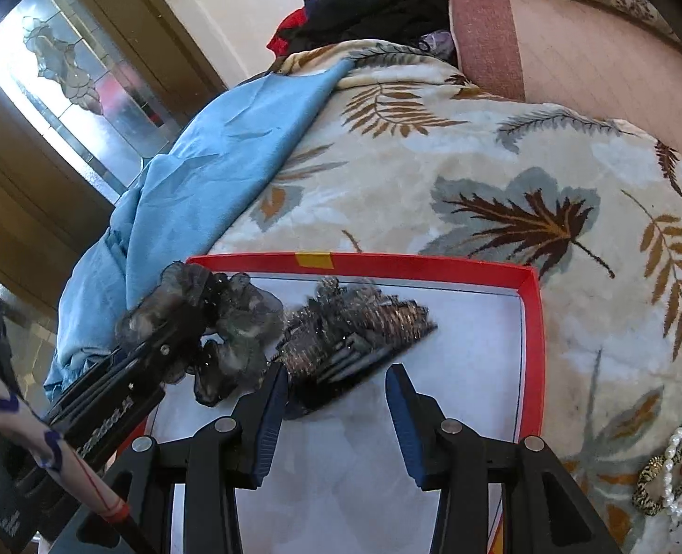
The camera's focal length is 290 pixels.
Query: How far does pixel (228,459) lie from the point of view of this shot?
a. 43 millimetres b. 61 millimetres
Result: b. 61 millimetres
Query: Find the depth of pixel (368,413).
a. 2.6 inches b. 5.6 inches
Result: b. 5.6 inches
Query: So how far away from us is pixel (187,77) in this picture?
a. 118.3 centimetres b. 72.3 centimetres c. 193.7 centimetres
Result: b. 72.3 centimetres
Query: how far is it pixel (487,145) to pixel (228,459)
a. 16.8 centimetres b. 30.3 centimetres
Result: b. 30.3 centimetres
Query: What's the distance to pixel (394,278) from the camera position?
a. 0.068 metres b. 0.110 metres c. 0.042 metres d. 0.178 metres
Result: d. 0.178 metres
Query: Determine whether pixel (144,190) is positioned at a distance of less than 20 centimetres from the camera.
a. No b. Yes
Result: a. No
